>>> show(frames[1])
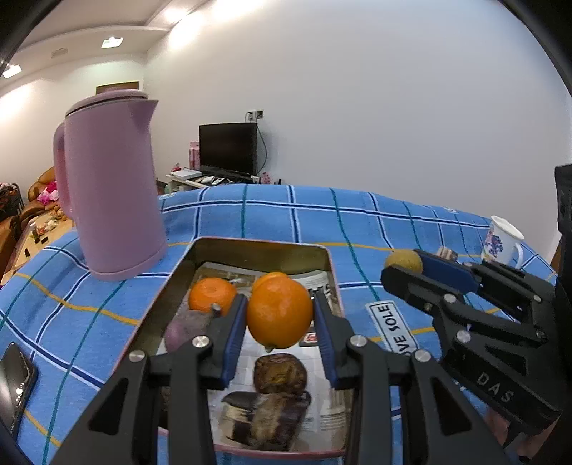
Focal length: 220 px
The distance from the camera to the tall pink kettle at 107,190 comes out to 18 cm.
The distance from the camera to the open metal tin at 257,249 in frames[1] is 24 cm.
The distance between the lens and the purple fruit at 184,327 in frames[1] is 13 cm.
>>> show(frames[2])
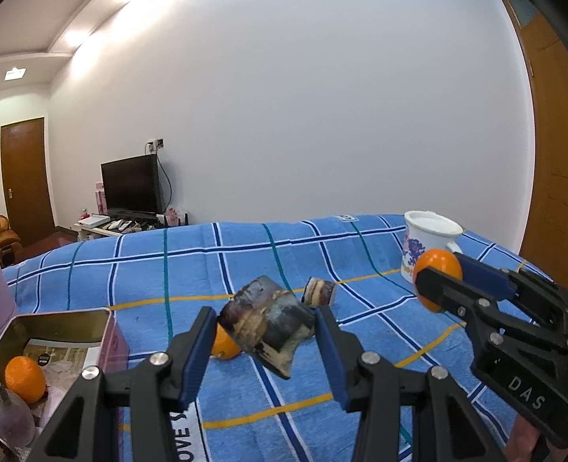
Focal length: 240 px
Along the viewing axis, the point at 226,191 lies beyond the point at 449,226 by 116 cm.
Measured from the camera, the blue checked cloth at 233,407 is 14 cm away.
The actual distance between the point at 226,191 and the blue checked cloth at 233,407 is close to 142 cm.
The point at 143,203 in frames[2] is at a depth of 159 cm.
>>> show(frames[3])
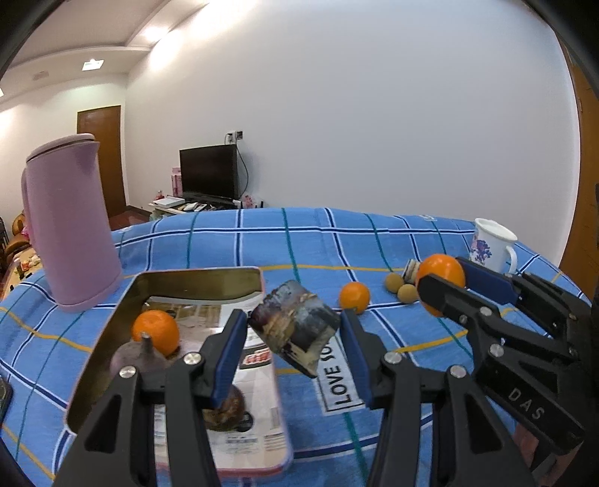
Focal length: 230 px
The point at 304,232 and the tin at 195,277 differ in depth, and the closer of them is the tin at 195,277.
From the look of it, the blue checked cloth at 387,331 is 22 cm from the camera.
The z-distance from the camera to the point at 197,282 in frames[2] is 28 cm.
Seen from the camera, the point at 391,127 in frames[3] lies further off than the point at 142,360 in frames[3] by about 94 cm.
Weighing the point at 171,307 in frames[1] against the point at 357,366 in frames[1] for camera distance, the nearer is the point at 357,366 in frames[1].
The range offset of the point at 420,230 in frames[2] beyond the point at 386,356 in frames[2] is 11 cm.
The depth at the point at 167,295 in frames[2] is 25 cm.
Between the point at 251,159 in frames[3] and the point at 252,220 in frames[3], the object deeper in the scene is the point at 251,159 in frames[3].
